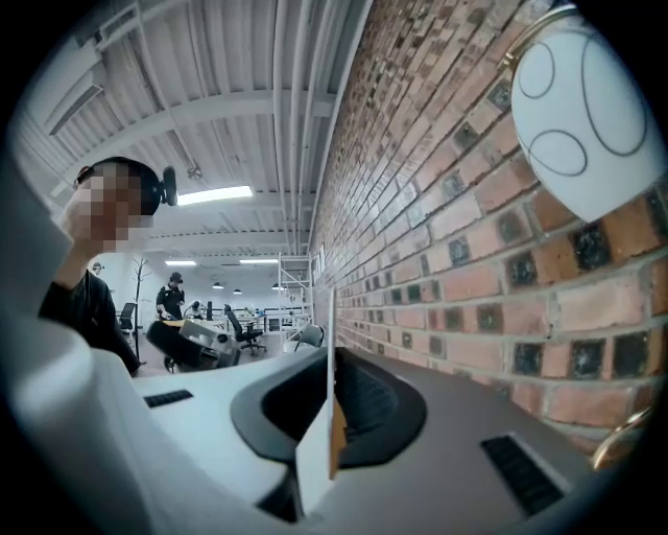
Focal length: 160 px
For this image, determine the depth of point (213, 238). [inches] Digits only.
141
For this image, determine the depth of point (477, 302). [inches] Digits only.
8
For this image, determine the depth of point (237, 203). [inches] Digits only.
97
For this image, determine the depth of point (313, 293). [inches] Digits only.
110
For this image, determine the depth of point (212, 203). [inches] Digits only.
92
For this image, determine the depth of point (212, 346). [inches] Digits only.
7
